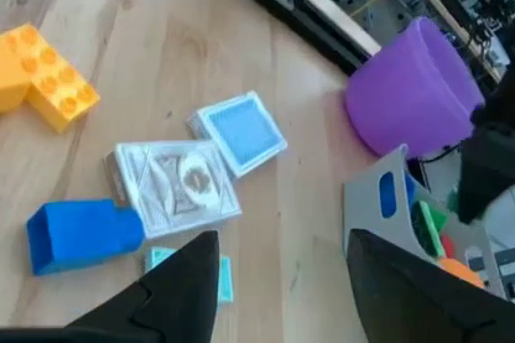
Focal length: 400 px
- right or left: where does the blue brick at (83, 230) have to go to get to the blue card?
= right
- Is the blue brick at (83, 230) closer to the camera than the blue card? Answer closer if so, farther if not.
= closer
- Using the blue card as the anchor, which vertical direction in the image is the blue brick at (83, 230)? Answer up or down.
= down
